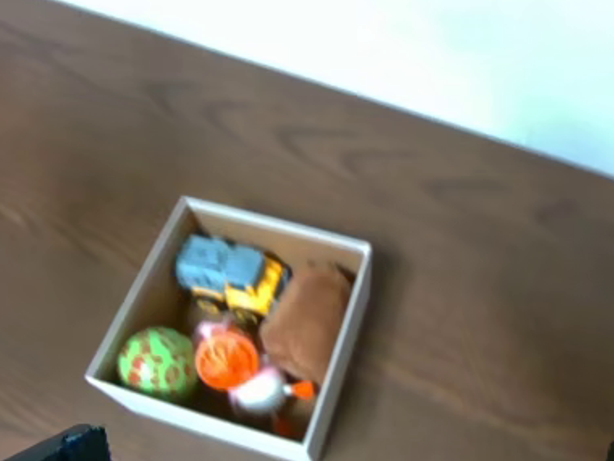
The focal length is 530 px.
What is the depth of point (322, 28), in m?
0.63
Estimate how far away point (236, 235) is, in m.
0.50
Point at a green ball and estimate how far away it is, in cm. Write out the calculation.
Location: (157, 355)
Endpoints: (118, 363), (193, 363)
Apparent size = 193 - 118 = 75 px
True size: about 5.9 cm
Distance from the camera = focal length * true size / apparent size = 530 * 5.9 / 75 = 41.7 cm
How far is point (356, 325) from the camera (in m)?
0.51
